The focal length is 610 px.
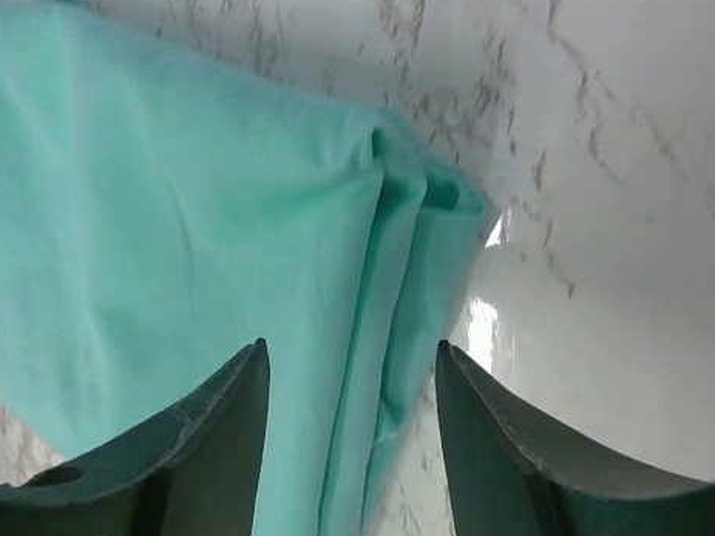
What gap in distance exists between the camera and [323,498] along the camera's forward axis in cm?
20.8

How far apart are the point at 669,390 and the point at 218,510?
4.84 inches

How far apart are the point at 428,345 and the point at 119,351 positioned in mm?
114

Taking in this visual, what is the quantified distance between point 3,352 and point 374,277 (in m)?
0.201

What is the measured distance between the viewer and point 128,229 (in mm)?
210

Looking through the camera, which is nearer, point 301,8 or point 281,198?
point 281,198

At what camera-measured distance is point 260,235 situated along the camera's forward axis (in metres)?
0.185

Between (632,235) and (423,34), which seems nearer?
(632,235)

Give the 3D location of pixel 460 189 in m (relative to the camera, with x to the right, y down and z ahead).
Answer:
(0.030, -0.023, 0.175)

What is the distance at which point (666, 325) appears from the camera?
15.6cm

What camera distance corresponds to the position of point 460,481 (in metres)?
0.115

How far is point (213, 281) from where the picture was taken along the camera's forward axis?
0.662ft

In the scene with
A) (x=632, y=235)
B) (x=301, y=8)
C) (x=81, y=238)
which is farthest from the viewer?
(x=81, y=238)

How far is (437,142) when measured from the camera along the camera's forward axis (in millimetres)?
181

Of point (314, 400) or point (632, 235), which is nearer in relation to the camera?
point (632, 235)

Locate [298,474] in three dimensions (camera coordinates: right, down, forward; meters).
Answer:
(-0.020, 0.070, 0.202)

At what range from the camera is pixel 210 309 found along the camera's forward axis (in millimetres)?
206

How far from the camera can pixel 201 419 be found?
0.320 feet

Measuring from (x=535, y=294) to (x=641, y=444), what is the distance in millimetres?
50

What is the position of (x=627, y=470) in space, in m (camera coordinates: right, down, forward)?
(0.034, 0.025, 0.075)

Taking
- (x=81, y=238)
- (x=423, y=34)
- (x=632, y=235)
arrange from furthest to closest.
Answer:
(x=81, y=238) > (x=423, y=34) > (x=632, y=235)

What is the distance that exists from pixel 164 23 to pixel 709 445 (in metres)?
0.231

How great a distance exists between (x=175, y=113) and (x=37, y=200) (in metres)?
0.117
